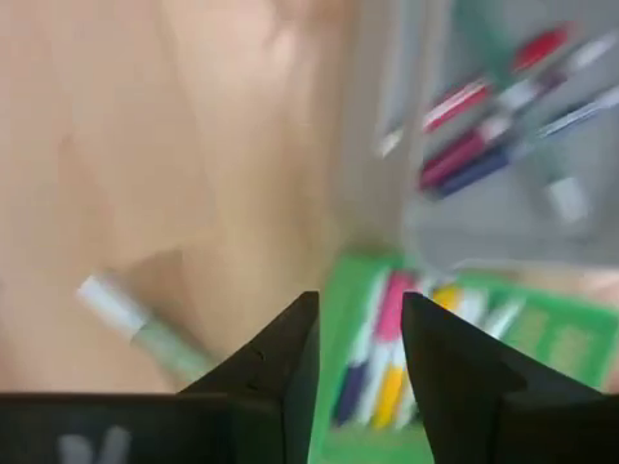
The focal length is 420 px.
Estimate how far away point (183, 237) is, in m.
0.183
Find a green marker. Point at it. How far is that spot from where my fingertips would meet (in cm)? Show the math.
Where the fingertips would meet: pixel (362, 305), depth: about 10.9 cm
Green marker: pixel (146, 329), depth: about 18.6 cm
Forward = object depth - fingertip depth = 18.6 - 10.9 = 7.7 cm
Right of the fingertips: about -8.9 cm
Down from the fingertips: about 2.4 cm
Straight-line distance = sqrt(forward^2 + right^2 + down^2) = sqrt(7.7^2 + (-8.9)^2 + 2.4^2) = 12.0 cm
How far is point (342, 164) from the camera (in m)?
0.200
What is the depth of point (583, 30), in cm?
22.4
